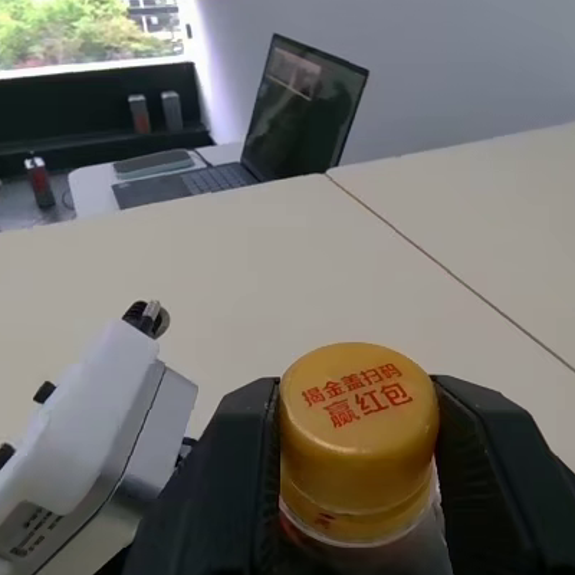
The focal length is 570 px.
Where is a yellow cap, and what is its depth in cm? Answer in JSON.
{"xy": [358, 404], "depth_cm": 8.8}
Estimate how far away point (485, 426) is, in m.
0.08
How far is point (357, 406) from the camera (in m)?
0.09
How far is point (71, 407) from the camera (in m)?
0.10
